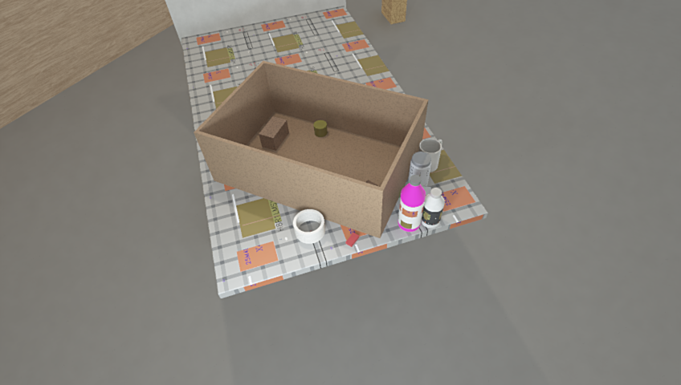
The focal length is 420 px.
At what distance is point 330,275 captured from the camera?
85.33 inches

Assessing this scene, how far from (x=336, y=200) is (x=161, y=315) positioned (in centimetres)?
137.5

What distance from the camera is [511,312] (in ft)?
6.57

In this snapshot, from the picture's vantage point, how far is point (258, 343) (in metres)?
1.96

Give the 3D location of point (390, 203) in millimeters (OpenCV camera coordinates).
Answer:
(147, 32, 1223)

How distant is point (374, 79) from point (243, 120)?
0.60 meters

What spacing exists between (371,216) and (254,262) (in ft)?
1.19

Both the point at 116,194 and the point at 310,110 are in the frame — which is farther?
the point at 116,194

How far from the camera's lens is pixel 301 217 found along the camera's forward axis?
1.26 metres

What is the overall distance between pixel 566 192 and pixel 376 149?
1558 mm

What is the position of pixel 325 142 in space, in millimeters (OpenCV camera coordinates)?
(-54, -181, 1503)

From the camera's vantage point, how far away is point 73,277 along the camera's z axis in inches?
87.59

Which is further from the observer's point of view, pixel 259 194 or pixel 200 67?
pixel 200 67

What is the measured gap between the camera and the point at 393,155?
144.8 centimetres

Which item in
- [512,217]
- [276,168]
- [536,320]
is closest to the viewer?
[276,168]

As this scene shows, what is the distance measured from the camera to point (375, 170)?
1.41 meters

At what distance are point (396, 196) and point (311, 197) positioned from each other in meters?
0.26

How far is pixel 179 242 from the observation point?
92.03 inches

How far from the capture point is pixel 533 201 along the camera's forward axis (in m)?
2.42

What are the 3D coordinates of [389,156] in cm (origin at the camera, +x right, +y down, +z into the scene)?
(17.2, -12.7, 144.7)

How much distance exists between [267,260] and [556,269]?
162.9cm

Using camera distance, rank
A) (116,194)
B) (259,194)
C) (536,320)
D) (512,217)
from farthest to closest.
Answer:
(116,194)
(512,217)
(536,320)
(259,194)
